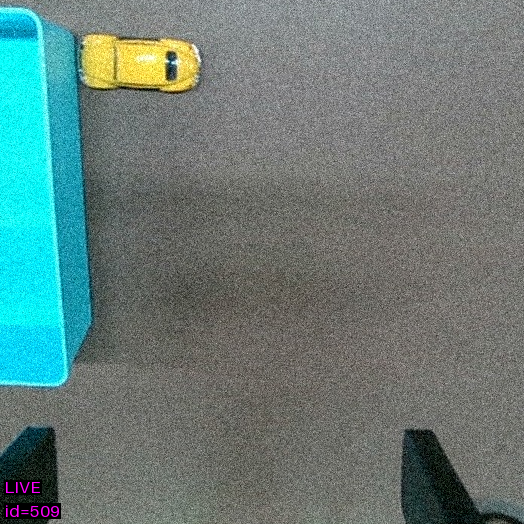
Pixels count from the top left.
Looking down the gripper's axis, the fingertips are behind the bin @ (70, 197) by 0.37 m.
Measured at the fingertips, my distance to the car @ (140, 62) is 0.42 m.
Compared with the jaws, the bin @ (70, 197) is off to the left.
